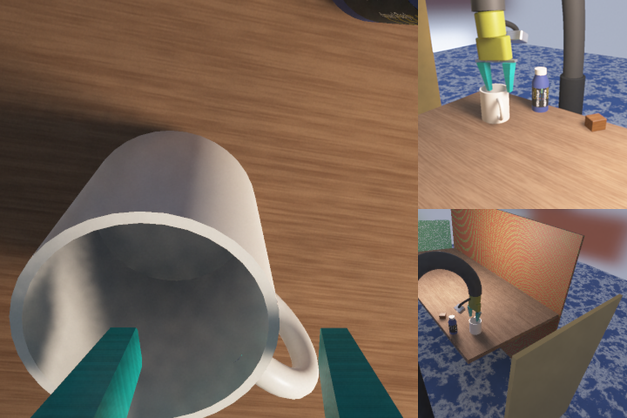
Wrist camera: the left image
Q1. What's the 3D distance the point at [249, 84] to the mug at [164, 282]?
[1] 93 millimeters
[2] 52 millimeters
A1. [1] 93 millimeters

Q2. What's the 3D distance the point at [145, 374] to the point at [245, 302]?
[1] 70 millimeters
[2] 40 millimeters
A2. [2] 40 millimeters

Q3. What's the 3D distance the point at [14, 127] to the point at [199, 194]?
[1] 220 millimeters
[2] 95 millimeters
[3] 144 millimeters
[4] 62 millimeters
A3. [2] 95 millimeters

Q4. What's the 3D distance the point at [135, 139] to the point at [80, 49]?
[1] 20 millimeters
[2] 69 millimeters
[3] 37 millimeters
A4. [3] 37 millimeters

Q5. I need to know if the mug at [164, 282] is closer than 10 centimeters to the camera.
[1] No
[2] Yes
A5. [1] No

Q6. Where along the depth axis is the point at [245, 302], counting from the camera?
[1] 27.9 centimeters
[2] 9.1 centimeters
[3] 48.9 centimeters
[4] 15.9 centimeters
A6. [4] 15.9 centimeters

